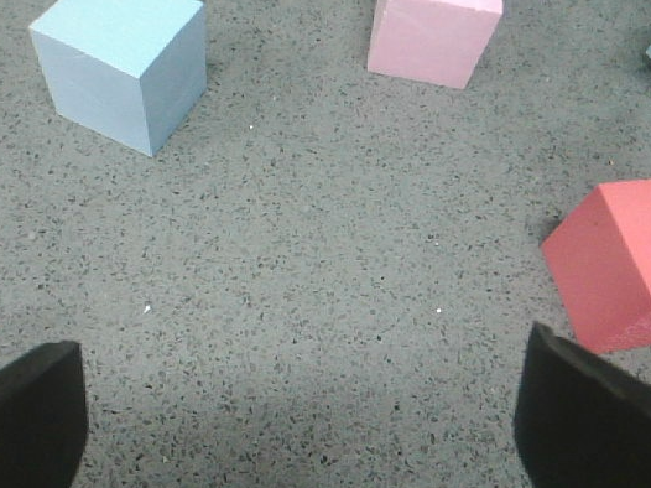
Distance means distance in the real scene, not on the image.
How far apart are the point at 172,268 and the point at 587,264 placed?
0.199m

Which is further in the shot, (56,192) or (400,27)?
(400,27)

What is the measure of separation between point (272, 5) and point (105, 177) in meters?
0.167

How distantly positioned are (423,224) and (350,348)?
0.083 metres

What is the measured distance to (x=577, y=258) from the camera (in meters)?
0.302

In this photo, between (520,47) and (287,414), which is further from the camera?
(520,47)

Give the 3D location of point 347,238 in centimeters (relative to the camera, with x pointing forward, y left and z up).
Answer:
(31.8, -1.1, 0.3)

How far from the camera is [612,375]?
0.269 ft

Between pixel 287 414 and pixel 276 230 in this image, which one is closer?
pixel 287 414

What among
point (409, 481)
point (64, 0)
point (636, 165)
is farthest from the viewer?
point (636, 165)

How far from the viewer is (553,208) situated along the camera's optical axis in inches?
13.66

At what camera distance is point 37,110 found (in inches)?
12.94

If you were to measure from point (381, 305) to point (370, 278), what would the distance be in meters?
0.016

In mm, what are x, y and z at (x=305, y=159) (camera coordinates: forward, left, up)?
(339, 11, 48)

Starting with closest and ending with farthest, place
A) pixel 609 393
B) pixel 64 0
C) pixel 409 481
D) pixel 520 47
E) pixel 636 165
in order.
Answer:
pixel 609 393 < pixel 409 481 < pixel 64 0 < pixel 636 165 < pixel 520 47

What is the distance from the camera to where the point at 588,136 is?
37.8 cm

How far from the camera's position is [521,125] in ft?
1.229

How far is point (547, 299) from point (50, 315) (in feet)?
0.799

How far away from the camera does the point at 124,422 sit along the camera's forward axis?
257 millimetres

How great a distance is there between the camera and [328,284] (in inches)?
11.94

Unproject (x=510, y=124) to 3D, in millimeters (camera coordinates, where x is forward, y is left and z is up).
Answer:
(374, -112, 73)

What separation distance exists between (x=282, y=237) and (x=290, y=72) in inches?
4.56

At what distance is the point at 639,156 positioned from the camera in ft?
1.233
